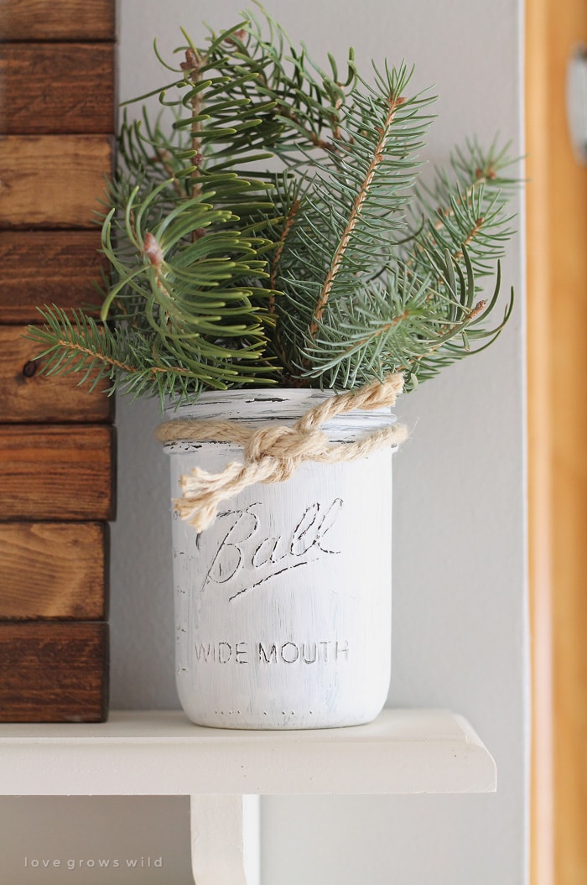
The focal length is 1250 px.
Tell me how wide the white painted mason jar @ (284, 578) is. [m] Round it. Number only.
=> 0.08
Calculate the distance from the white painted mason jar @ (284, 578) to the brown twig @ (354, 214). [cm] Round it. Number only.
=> 14
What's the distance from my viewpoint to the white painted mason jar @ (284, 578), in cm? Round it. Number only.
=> 46
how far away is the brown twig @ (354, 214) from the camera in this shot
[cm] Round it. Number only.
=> 46
